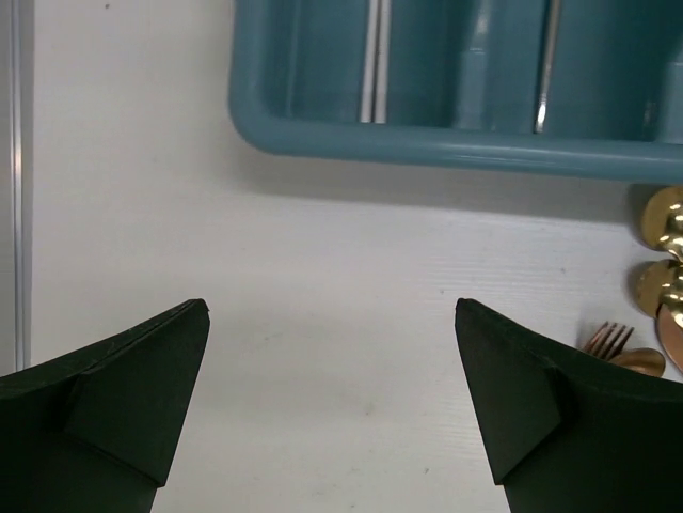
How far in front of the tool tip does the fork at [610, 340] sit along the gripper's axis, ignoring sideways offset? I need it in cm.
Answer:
6.4
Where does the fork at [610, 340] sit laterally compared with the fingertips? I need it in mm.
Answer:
right: 201
